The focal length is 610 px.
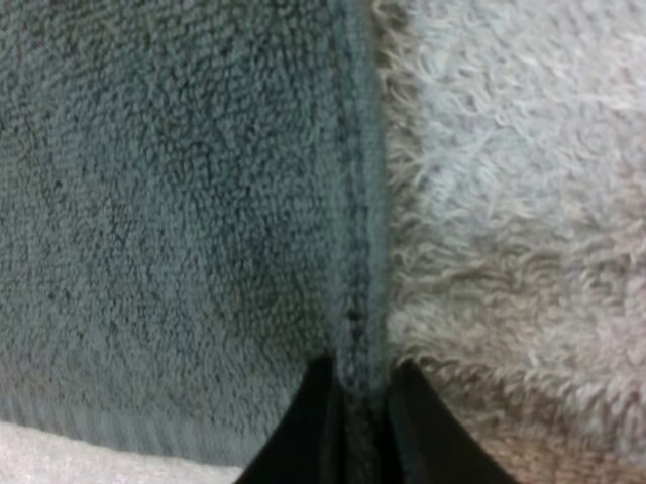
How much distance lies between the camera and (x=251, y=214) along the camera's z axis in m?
0.12

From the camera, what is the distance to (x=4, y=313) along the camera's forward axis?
0.543ft
